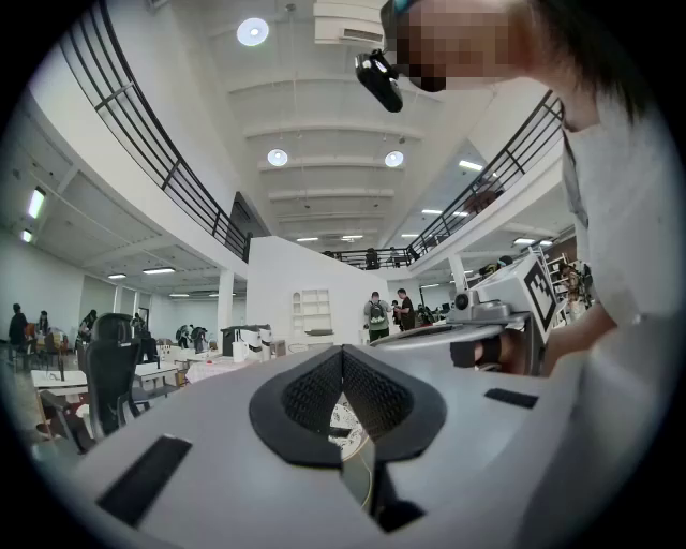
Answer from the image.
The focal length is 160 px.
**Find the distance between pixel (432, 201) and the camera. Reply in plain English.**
Depth: 5.63 m.

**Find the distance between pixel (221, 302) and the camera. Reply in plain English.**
Depth: 2.98 m.

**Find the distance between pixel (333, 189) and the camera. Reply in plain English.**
Depth: 5.83 m.

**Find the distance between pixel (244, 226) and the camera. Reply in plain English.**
Depth: 5.64 m.

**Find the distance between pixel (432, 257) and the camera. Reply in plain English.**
Depth: 4.84 m.

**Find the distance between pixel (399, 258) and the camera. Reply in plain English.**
Depth: 6.49 m.

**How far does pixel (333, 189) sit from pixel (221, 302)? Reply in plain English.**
Roughly 5.31 m.

